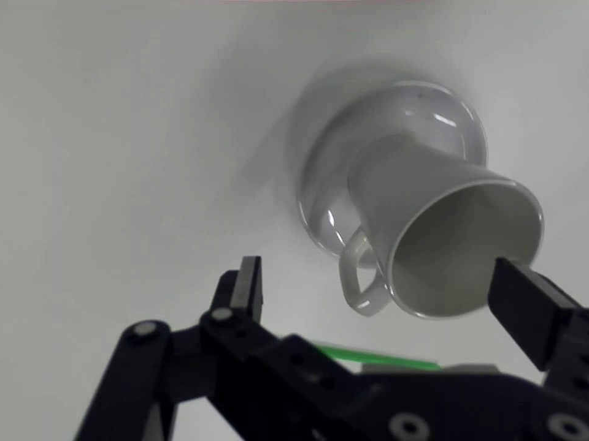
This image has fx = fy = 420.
What is the distance between the camera and the coffee cup located at (439,227)? I need it in centimetres. Tell me briefly. In camera coordinates, the coffee cup located at (439,227) has a depth of 28.5 centimeters.
please estimate depth for the saucer located at (329,168)
I need it in centimetres. Tell me briefly. From the lens, the saucer located at (329,168) is about 30.7 centimeters away.
Verify: the surface at (214,79) has smaller depth from the camera than the surface at (505,84). Yes.
